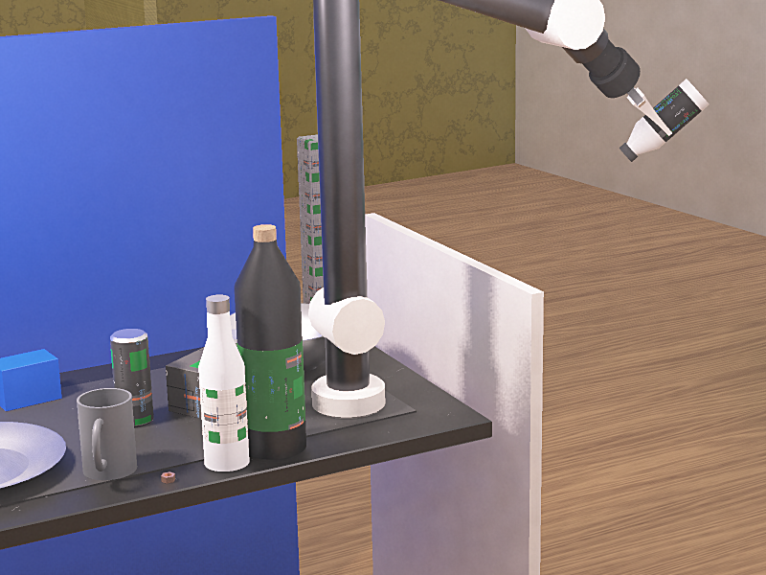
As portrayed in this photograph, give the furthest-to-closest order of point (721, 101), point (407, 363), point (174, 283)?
point (721, 101), point (174, 283), point (407, 363)

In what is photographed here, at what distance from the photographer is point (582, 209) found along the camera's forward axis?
593.1cm

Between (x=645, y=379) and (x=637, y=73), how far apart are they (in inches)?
80.27

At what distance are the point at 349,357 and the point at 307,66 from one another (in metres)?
4.188

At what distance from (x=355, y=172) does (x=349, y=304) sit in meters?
0.185

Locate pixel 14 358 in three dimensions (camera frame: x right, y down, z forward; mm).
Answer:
(-551, 107, 2158)

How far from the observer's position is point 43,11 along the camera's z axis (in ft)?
17.977

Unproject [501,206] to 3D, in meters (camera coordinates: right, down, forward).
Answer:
(0.492, -0.337, 6.006)

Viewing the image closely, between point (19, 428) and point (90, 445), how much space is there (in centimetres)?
18.7

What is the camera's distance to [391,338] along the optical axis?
2.461 meters

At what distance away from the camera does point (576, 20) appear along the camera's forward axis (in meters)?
2.026

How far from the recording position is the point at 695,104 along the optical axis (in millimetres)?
2197

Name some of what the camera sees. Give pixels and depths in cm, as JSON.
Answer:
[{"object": "mug", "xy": [106, 433], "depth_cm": 187.2}, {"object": "bottle", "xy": [271, 349], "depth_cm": 189.8}]

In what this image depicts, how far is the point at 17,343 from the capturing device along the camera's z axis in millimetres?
2506

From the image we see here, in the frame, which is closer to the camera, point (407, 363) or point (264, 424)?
point (264, 424)

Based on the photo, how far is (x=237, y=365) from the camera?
188.1 cm

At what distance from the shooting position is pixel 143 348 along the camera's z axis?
2033 millimetres

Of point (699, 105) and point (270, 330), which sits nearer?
point (270, 330)
